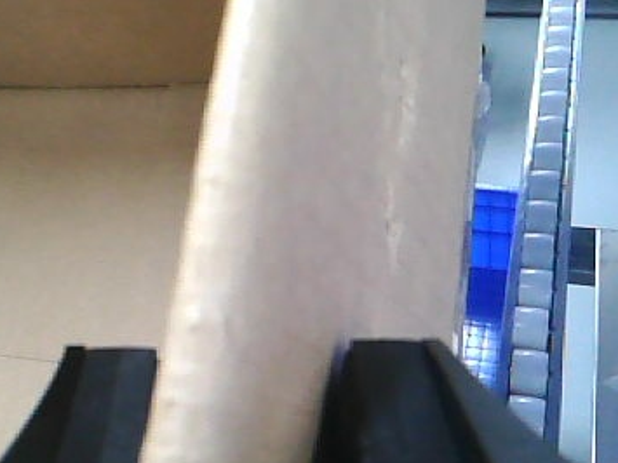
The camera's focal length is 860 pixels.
Are the camera and the box located at (347, 37) separated by more than 200 millimetres? Write 1 for yes and 0 for no.
0
Can you measure the box located at (347, 37) to the point at (220, 126) (mm)? Leave out the unit.
33
the depth at the point at (26, 134) (mm)? Leave out the unit.
380
What's the distance from my viewpoint to the point at (462, 409) (mm)? Leave out the unit.
94
